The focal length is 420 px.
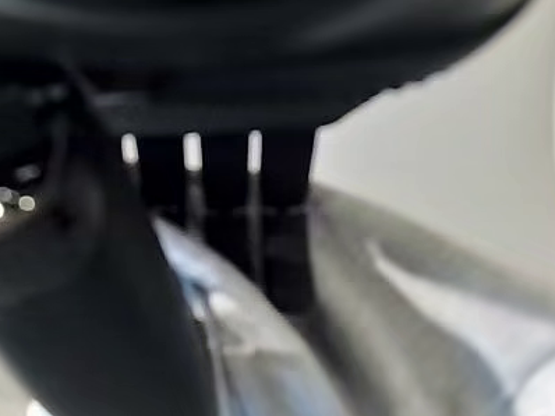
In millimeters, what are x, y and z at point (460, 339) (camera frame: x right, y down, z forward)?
(41, 30, 103)

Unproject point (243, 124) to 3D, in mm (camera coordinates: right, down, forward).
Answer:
(-6, -14, 72)

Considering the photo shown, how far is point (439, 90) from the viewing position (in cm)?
58.4

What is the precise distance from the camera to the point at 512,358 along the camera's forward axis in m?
0.097

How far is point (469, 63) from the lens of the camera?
1.848ft

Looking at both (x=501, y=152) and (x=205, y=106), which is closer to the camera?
(x=205, y=106)

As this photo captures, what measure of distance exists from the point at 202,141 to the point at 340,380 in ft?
0.211

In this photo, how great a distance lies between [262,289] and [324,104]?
45mm

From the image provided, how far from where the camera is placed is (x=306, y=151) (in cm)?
9.1

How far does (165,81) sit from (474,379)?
8.9cm

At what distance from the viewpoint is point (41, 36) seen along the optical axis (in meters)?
0.048

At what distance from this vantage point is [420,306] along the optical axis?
0.102m

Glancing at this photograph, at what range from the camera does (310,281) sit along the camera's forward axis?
0.330 feet

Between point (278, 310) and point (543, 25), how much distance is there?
56.3 cm

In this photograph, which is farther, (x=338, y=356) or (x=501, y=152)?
(x=501, y=152)

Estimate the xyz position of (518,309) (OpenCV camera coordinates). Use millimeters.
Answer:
(53, 23, 103)

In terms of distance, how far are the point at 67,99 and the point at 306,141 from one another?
1.93 inches

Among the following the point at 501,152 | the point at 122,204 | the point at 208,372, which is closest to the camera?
the point at 122,204

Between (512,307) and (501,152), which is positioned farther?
(501,152)

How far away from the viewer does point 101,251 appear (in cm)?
5.8

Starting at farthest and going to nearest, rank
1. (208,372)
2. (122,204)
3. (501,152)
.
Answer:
(501,152) > (208,372) > (122,204)

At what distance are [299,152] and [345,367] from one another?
5.2 cm

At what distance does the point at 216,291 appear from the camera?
0.290ft
